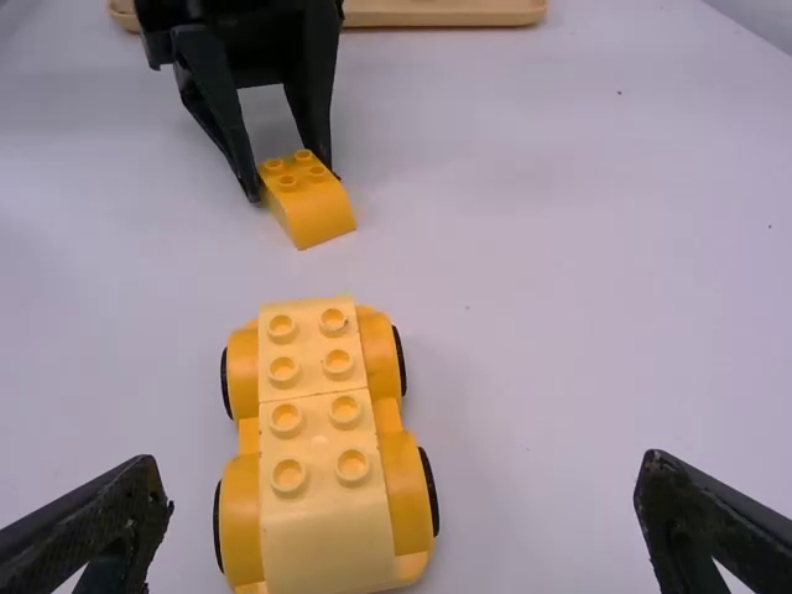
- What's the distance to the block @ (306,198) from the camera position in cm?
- approximately 23.1cm
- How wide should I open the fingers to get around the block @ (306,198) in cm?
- approximately 3.7cm
